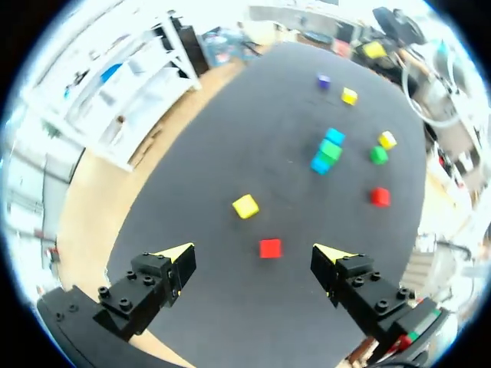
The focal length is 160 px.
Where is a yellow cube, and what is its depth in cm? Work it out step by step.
Pixel: (245, 205)
Endpoints: (236, 213), (255, 201)
Apparent size = √((255 - 236)² + (213 - 201)²) = 22 px
Actual size ≈ 3.9 cm
Depth = focal length · actual size / apparent size = 160 · 3.9 / 22 = 28.4 cm
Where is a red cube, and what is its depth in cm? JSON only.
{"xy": [268, 247], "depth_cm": 25.5}
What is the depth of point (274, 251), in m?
0.25
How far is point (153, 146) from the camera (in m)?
1.29
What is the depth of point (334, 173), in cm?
30.8
